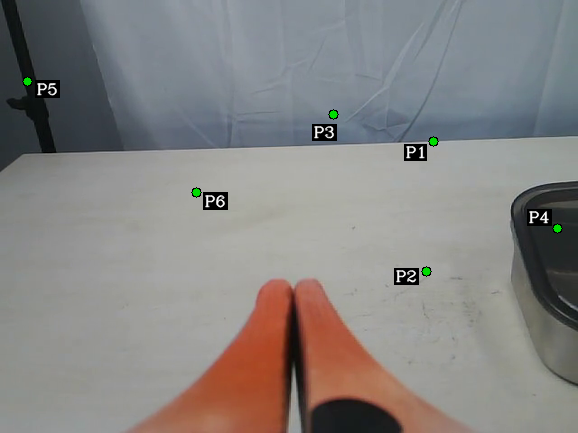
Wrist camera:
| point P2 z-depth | 42.7 cm |
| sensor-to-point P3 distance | 73.3 cm |
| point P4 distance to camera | 36.2 cm |
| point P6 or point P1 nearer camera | Point P6 |
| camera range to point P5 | 68.9 cm |
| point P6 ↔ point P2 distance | 31.0 cm |
